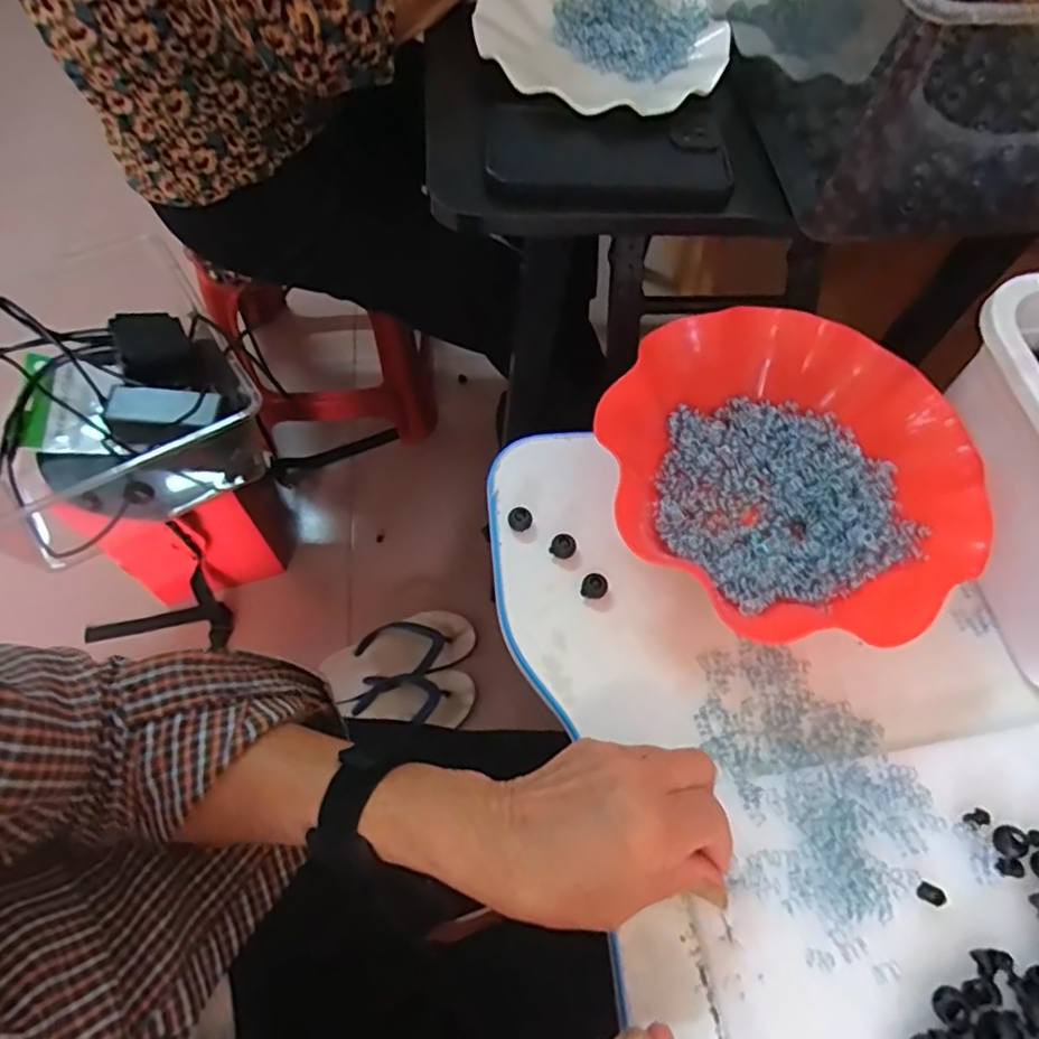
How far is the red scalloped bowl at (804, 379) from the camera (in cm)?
41.7
